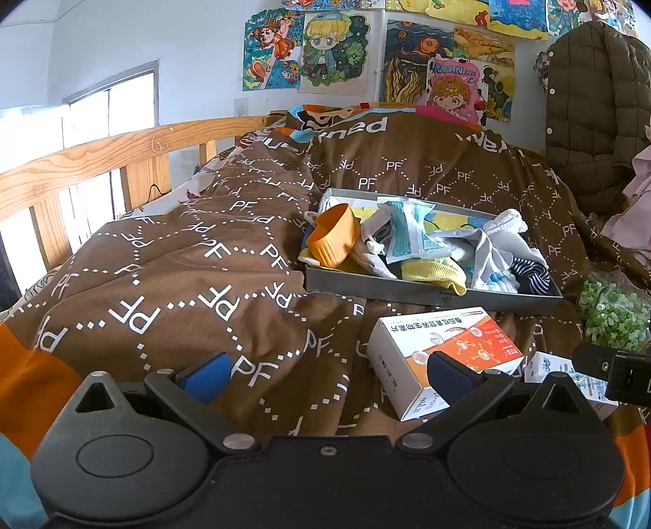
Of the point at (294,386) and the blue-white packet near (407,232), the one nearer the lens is the point at (294,386).
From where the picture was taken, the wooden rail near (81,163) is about 0.289 metres away.
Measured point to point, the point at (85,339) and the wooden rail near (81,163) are 0.298 metres apart.
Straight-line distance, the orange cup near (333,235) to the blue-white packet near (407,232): 0.083 metres.
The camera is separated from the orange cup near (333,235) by 0.332 metres.
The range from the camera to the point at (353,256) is 0.352 metres.
